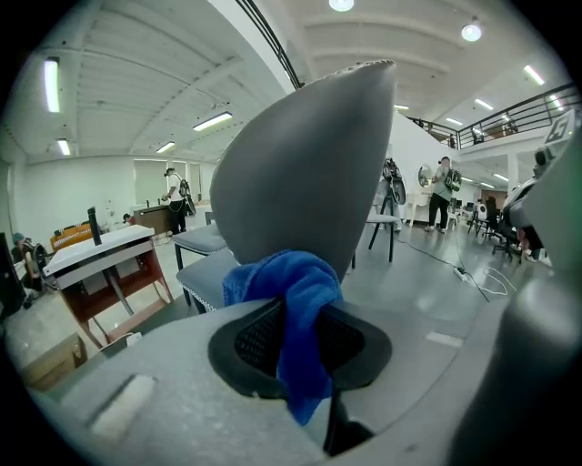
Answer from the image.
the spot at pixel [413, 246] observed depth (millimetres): 1553
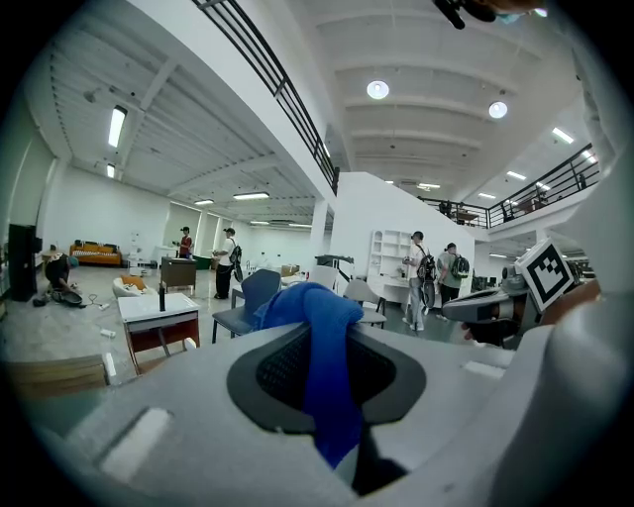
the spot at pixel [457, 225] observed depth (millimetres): 3136
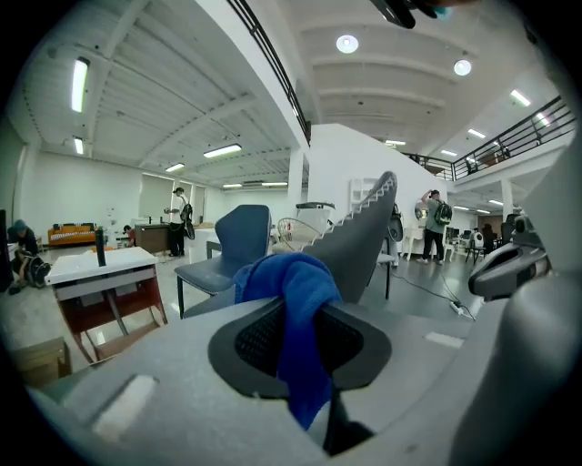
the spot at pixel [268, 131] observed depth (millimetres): 2498
